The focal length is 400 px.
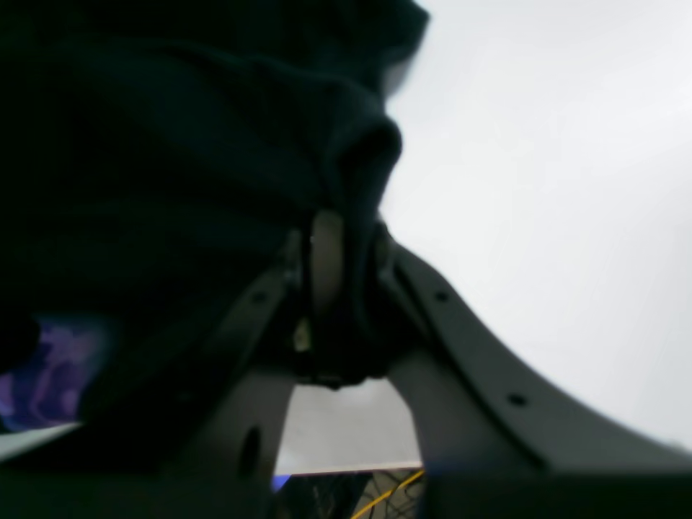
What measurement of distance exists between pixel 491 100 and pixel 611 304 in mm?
78

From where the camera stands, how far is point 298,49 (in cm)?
13.8

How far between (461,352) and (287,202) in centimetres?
9.1

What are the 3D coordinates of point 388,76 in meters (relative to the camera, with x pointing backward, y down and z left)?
(-0.135, -0.063, -0.015)

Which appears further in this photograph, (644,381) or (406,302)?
(644,381)

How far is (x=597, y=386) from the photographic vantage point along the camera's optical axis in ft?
0.424

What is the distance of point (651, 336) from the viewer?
0.406ft

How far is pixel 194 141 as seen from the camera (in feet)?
0.489

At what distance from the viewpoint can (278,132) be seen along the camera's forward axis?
139mm

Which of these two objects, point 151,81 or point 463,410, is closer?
point 463,410

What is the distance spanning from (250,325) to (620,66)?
131 millimetres

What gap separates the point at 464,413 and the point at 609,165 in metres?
0.104

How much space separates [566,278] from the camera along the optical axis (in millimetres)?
130

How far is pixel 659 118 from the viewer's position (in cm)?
11.7

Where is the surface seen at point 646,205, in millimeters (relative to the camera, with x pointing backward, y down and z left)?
(-121, -17, -93)

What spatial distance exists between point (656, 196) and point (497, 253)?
0.161ft

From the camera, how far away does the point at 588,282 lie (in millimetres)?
128

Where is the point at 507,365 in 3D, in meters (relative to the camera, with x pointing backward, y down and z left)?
(-0.064, 0.017, -0.026)

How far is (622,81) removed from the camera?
11.9 cm

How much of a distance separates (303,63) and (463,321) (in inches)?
4.24

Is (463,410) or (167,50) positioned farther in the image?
(167,50)
